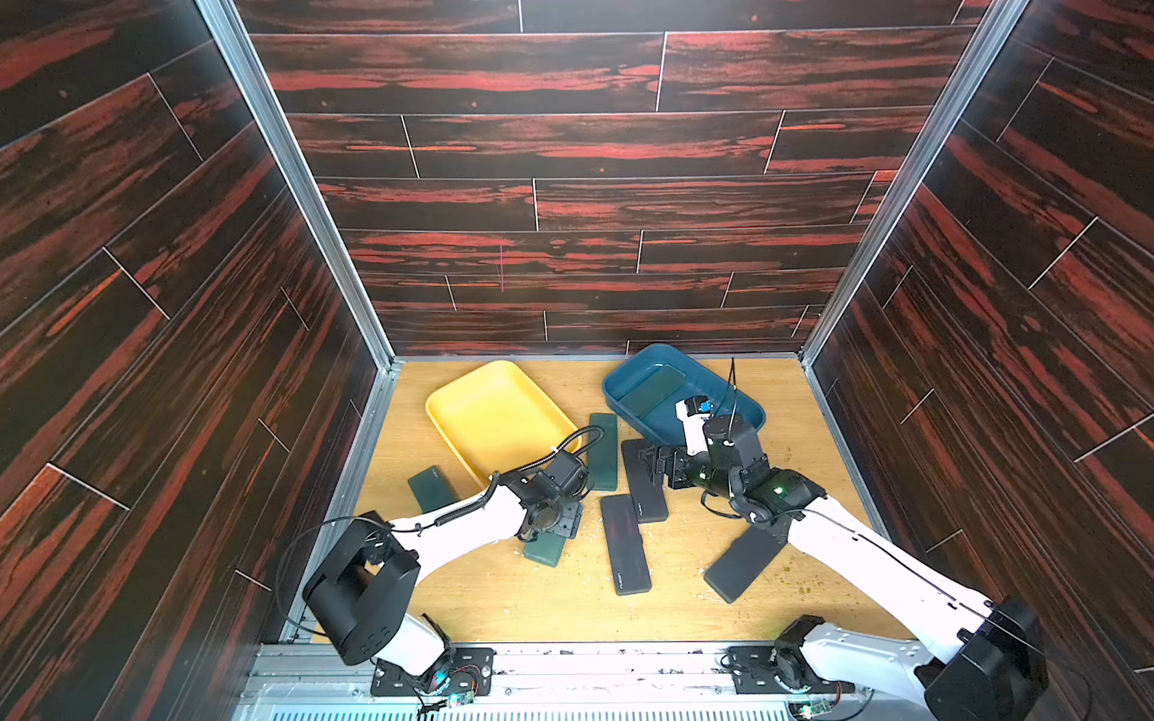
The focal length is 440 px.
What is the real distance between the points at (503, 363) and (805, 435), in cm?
76.2
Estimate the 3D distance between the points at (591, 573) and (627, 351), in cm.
62.4
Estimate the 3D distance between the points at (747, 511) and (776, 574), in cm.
39.4
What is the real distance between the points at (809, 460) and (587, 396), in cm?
54.6
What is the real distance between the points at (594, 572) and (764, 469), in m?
0.43
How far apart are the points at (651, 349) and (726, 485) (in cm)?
60.3
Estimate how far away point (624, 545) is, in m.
0.88
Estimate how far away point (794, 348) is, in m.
1.26
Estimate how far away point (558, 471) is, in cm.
68.8
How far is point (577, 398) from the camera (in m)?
1.14
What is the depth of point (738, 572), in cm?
84.3
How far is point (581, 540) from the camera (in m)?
0.91
